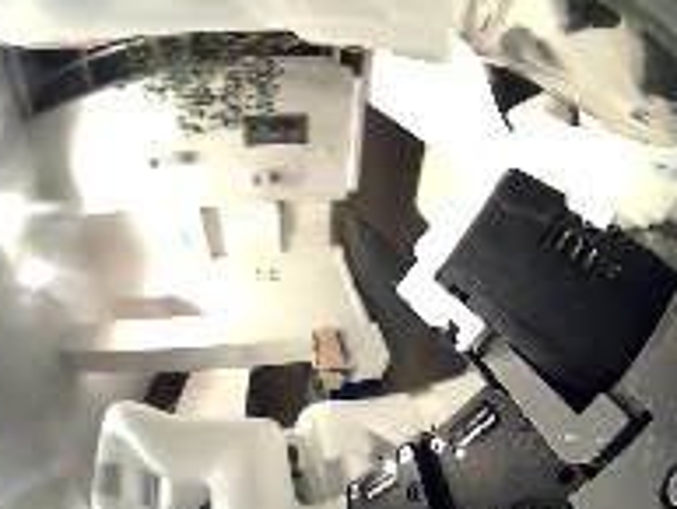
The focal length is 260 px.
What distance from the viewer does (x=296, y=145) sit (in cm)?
291.8

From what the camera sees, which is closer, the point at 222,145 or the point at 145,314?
the point at 222,145

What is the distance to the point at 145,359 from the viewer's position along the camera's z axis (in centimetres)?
267.7

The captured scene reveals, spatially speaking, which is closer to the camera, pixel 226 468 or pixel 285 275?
pixel 226 468

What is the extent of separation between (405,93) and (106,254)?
441.4 centimetres

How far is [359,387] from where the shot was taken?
111.44 inches

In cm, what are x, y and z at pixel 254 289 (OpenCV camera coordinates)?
(-130.0, 53.2, 399.0)

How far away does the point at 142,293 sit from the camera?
3.637 metres

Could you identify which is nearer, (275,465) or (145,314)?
(275,465)

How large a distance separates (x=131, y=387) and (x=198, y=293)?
2119 mm

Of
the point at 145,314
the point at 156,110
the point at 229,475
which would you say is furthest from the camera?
the point at 145,314

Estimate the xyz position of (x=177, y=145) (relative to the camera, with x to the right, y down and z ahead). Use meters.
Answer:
(-1.772, -1.228, 2.574)

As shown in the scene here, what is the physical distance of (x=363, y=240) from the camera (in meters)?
2.945

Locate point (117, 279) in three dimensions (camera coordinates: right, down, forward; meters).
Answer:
(-3.460, 0.330, 3.413)

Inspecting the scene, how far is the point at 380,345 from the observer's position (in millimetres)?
2840

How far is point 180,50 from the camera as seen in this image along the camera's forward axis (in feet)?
4.532

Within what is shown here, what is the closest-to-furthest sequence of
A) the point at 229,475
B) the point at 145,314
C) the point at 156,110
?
the point at 229,475 → the point at 156,110 → the point at 145,314

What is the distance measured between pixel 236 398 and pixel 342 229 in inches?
131.84

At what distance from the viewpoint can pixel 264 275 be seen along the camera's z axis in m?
3.781

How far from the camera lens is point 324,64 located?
8.319 feet

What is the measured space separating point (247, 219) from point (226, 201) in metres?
0.523

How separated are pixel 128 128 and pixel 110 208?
104.4 cm

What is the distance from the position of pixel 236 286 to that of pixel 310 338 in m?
1.677
